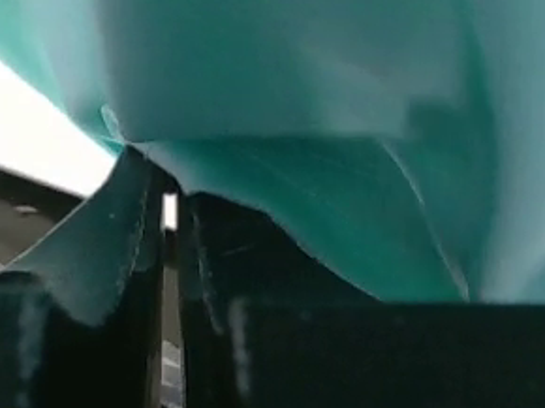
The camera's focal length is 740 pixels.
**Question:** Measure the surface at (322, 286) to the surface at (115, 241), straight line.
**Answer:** 3.1 cm

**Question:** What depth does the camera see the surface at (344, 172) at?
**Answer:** 15.4 cm

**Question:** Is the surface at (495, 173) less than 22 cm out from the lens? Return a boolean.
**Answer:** true

